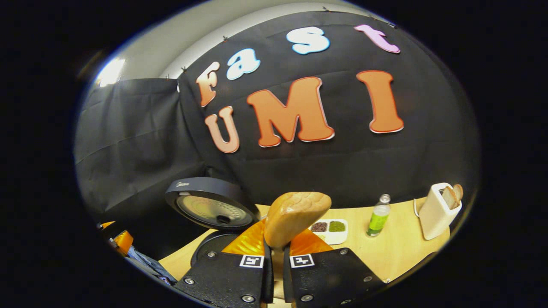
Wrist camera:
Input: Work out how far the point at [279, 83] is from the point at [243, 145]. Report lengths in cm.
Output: 43.3
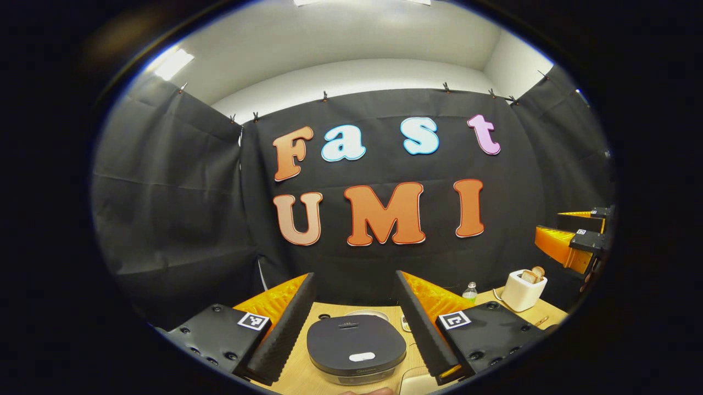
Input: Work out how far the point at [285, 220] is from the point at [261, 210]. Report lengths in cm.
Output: 22.7
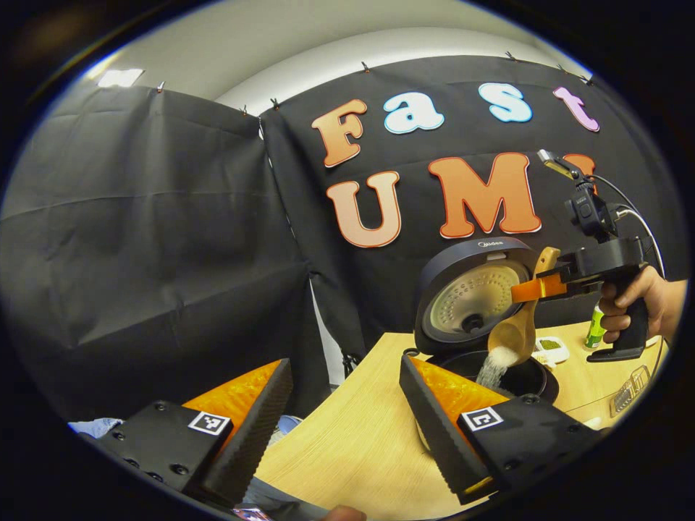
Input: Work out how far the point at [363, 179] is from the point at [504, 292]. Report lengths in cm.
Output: 72.7
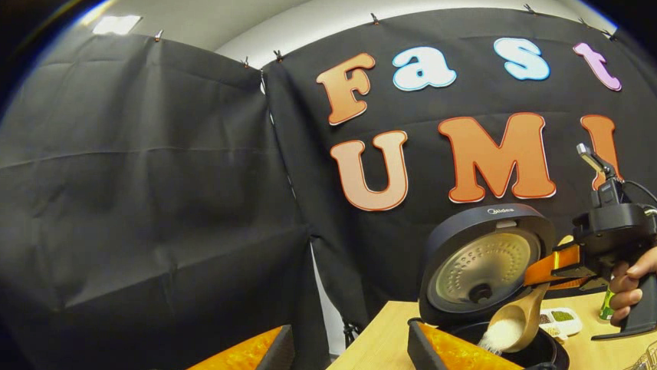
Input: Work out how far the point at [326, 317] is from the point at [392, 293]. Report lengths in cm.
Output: 44.2
